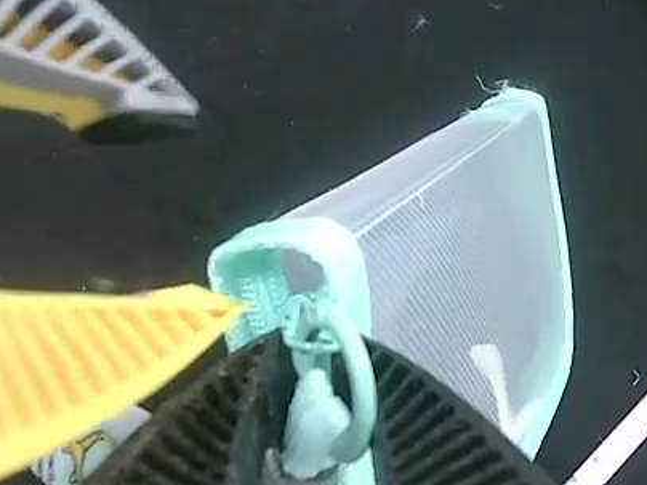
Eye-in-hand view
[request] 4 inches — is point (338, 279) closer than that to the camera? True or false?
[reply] false
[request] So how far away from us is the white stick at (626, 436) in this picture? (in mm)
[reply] 351 millimeters, roughly.
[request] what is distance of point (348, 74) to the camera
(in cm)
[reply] About 31.7 centimeters.
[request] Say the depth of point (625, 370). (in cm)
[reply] I'd estimate 36.0 centimeters.
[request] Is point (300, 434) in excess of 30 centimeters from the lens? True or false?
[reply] false
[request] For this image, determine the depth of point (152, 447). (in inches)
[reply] Estimated at 4.0 inches.
